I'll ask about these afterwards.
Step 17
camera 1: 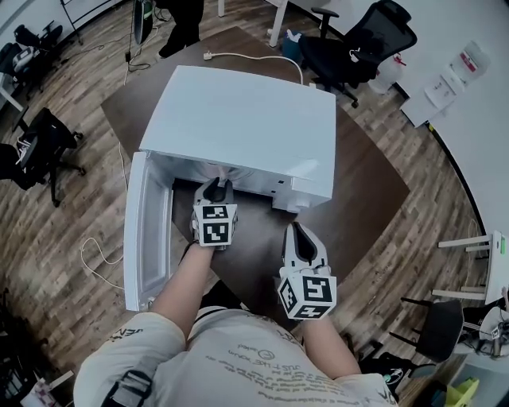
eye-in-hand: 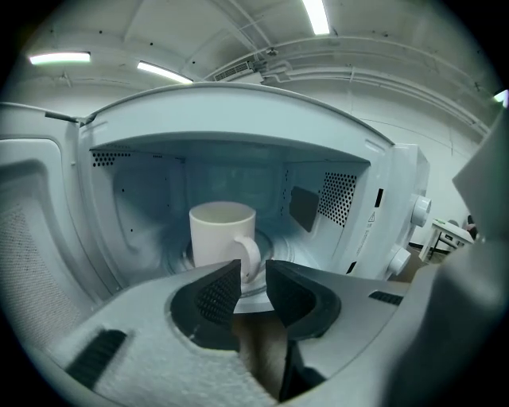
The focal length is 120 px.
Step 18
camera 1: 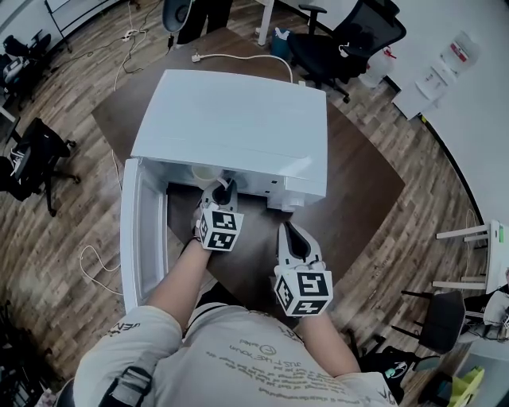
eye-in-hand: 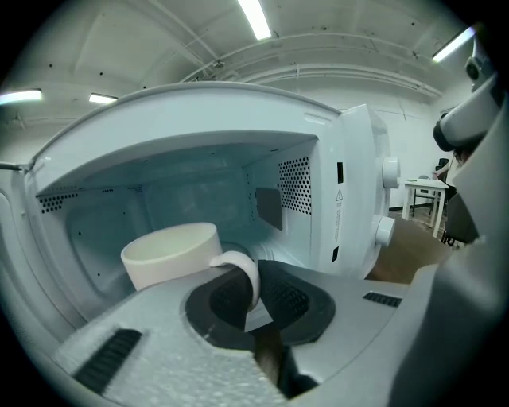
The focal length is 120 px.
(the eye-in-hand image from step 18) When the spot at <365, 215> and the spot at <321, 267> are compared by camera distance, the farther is the spot at <321, 267>.
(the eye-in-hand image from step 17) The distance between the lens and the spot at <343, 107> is 158 cm.
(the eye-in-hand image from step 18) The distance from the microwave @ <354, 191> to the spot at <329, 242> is 6 cm.
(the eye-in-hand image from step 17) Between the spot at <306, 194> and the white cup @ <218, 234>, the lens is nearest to the white cup @ <218, 234>.
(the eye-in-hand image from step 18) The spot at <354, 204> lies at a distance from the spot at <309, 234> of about 6 cm.
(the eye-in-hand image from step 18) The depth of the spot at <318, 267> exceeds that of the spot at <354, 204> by 2 cm.
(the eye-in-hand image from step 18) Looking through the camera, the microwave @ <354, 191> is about 10 cm away.
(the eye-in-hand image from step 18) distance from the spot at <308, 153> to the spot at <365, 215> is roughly 9 cm
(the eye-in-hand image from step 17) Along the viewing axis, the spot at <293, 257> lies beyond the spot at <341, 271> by 8 cm.
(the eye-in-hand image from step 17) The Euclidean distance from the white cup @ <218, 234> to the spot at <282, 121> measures 12 cm.
